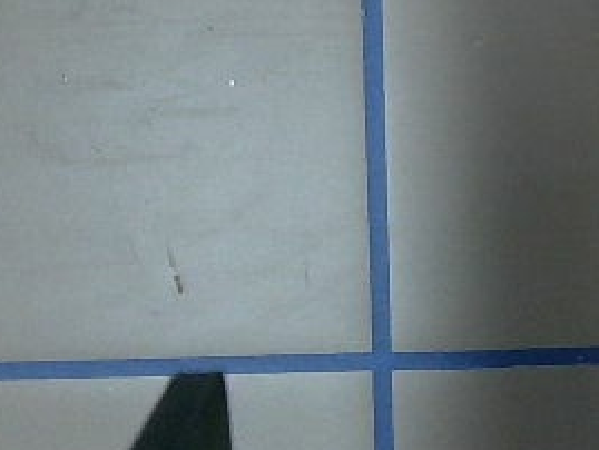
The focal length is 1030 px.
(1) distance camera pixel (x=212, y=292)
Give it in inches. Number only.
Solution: 21.1
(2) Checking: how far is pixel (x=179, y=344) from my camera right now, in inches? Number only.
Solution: 21.4
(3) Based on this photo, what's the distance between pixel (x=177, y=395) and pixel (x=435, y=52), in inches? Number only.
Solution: 15.0
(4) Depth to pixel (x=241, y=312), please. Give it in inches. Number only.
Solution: 21.1
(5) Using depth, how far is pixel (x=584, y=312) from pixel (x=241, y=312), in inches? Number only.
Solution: 6.8
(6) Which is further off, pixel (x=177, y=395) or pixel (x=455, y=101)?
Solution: pixel (x=455, y=101)
